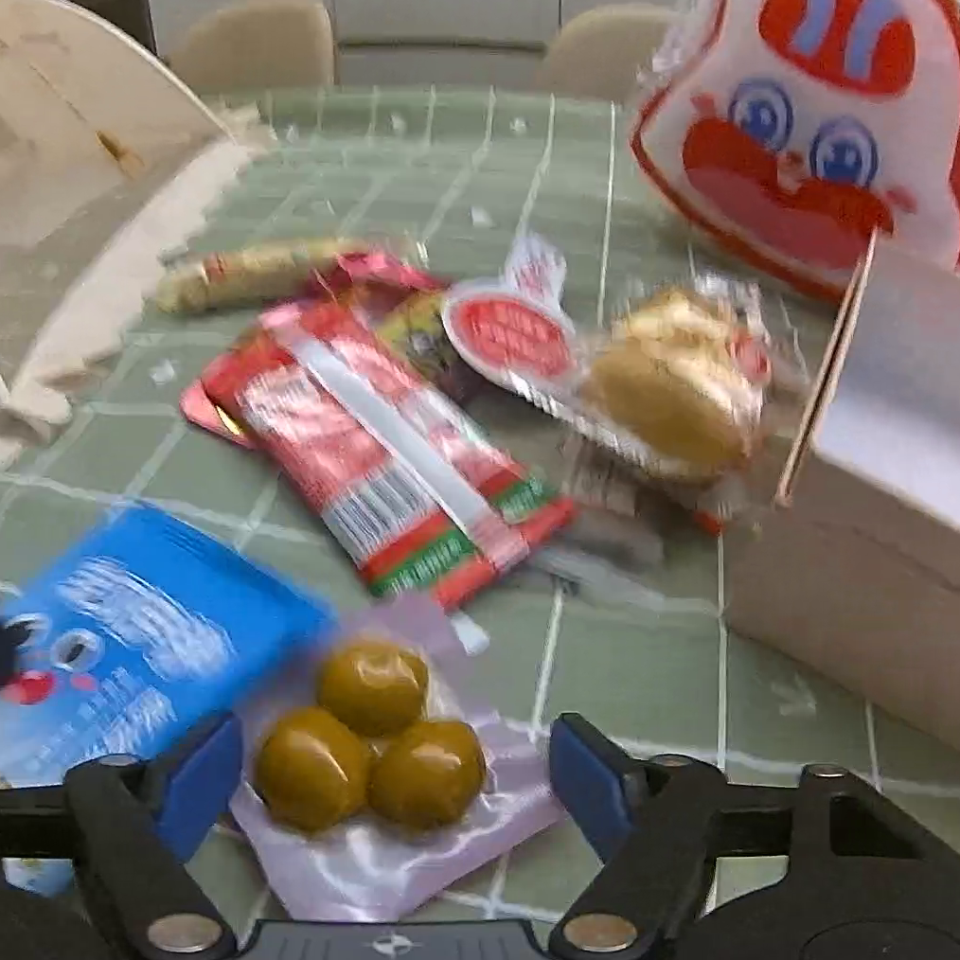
Query: What's the depth of the blue packet in this frame?
Result: 17.5 cm.
Query: Hey, how wide's the round pastry at 375,685?
Result: 2.6 cm.
Query: Estimate how far from the lens the round pastry at 375,685 is.
Result: 16.1 cm.
